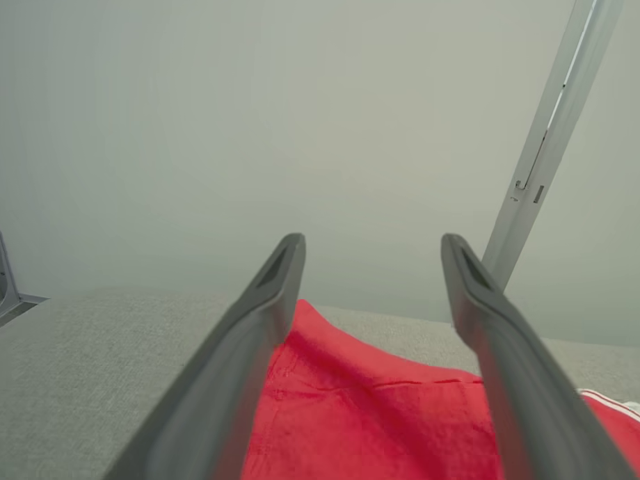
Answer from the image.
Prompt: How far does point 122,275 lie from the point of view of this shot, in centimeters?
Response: About 73.7 centimetres from the camera.

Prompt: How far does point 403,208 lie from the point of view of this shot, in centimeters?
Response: About 62.3 centimetres from the camera.

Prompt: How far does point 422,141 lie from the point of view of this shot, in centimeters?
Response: About 56.9 centimetres from the camera.

